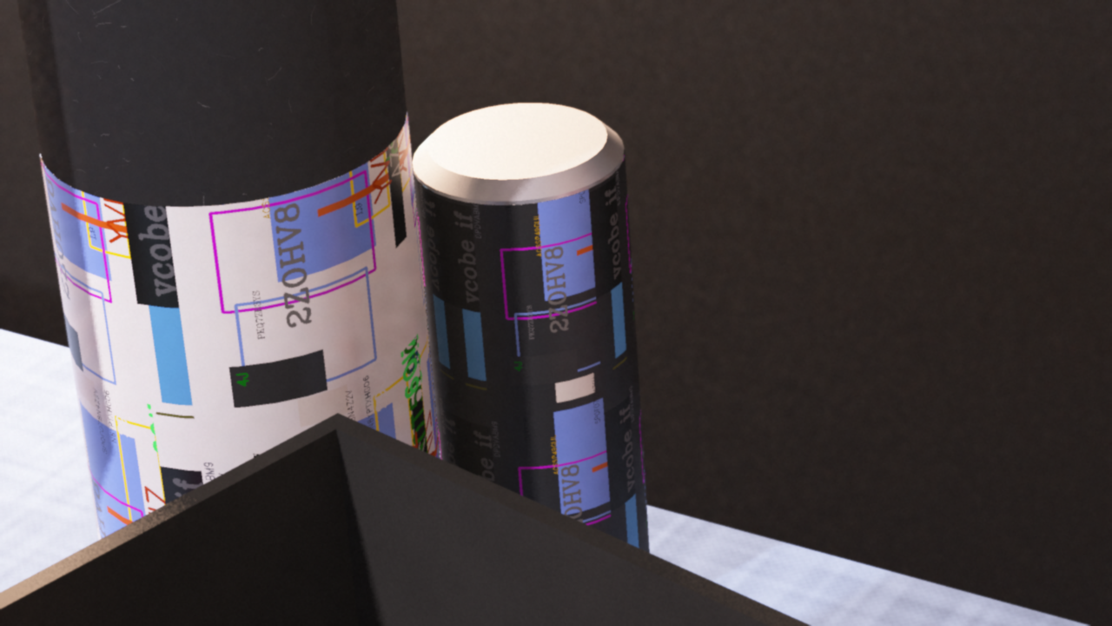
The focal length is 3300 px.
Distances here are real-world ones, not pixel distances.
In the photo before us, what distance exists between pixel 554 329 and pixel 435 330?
3.4cm

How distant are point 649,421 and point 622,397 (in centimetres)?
31.0

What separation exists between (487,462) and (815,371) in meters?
0.280

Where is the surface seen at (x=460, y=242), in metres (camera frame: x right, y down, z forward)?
(-0.024, -0.017, 0.810)

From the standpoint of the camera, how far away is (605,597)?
2.231ft

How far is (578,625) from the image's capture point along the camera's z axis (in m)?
0.691

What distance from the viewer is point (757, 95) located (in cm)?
106.2

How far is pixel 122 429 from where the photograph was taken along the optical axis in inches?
31.10

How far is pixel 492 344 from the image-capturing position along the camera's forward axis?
0.820m

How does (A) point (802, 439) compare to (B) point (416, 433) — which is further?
(A) point (802, 439)

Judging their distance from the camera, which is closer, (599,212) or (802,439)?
(599,212)

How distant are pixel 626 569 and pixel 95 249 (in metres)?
0.169

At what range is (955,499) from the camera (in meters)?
1.088

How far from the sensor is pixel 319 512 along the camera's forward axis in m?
0.730

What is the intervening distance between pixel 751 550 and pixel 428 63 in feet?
0.973

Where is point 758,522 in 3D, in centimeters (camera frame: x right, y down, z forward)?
(7.0, 7.3, 114.1)

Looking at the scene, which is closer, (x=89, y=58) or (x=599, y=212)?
(x=89, y=58)

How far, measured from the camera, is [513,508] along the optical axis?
69.2cm

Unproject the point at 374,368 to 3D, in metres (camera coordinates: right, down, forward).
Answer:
(-0.043, 0.013, 0.787)

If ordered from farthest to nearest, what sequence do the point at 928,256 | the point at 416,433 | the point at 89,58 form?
the point at 928,256 > the point at 416,433 > the point at 89,58

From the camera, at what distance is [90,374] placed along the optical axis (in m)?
0.792

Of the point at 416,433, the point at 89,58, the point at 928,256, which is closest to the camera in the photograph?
the point at 89,58

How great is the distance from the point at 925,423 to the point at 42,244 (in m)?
0.385
